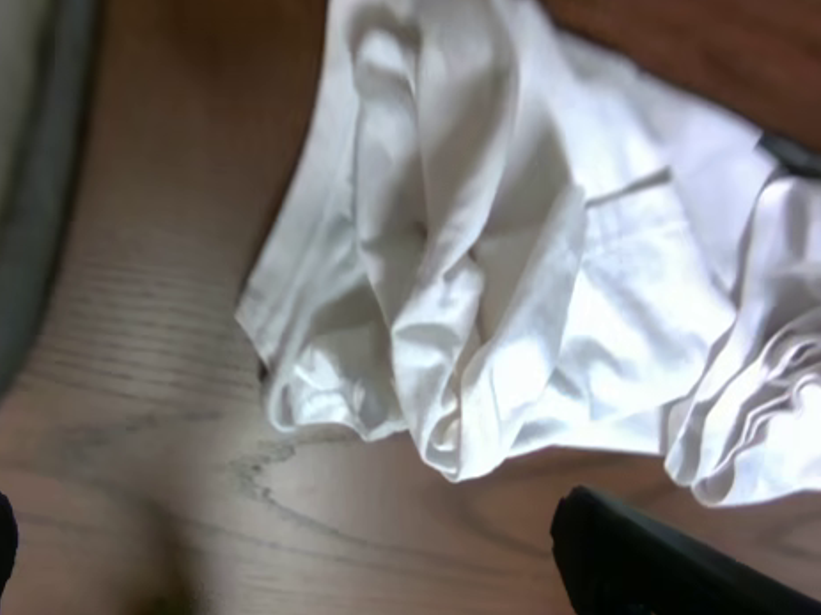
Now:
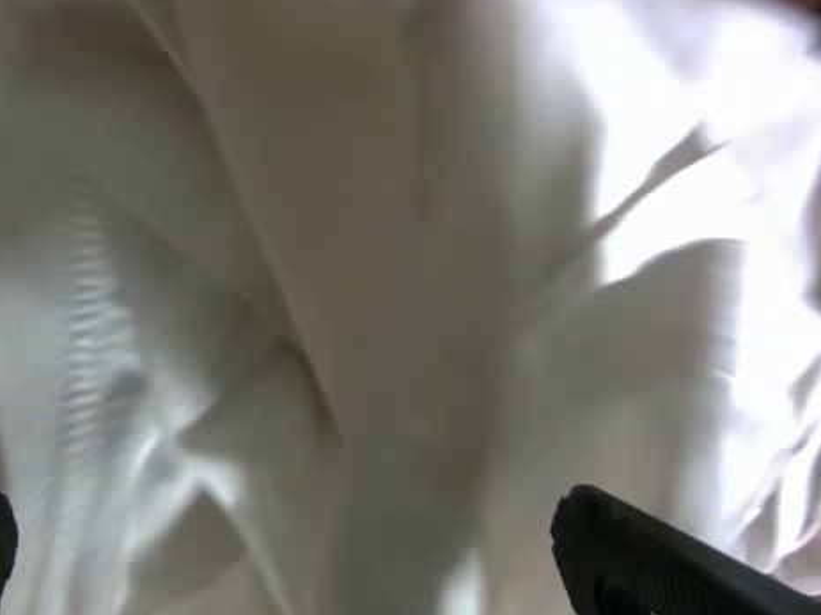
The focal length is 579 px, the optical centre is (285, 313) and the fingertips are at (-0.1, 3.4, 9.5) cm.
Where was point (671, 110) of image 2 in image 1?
[647, 160]
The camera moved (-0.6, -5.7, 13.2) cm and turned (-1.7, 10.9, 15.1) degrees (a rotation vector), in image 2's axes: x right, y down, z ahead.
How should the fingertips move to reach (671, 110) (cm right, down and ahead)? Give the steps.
Match in image 1: (647, 160)
Lens distortion: small
Corrected for the turn = (647, 160) rotated by (1.7, -10.9, -15.1) degrees = (464, 87)
Shift in x = 464 - 671 = -207 px
Pixels from centre = 464 - 285 = 179 px
Depth = (focal length * move right - pixels from centre * move ahead) / shift = (579 * (-0.6) - 179 * 13.2) / (-207) = (-347.4 - 2362.8) / (-207) = -2710.2 / (-207) = 13.1 cm
Right of the camera ≈ 8.9 cm
Down from the camera ≈ -4.7 cm
Offset = (right, down, depth) - fingertips = (8.9, -4.7, 13.1) - (-0.1, 3.4, 9.5) = (9.0, -8.1, 3.6) cm
Between the fingers? no
